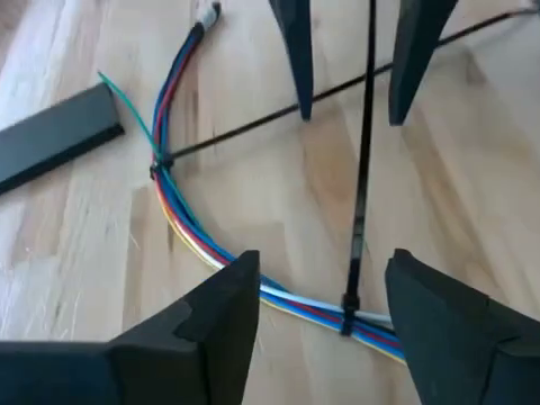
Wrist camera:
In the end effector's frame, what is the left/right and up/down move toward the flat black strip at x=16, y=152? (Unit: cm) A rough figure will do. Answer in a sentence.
In the plane at right angles to the fingers, the tool must move to align with the flat black strip at x=16, y=152 by 20 centimetres to the left and 1 centimetre up.
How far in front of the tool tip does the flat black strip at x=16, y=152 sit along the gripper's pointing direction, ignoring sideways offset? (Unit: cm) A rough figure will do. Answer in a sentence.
The remaining forward travel before the fingers are even with the flat black strip at x=16, y=152 is 15 centimetres.
